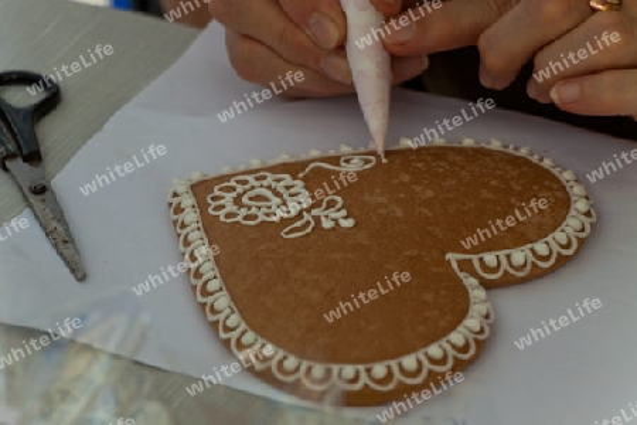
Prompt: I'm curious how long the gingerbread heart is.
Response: Around 15.5cm.

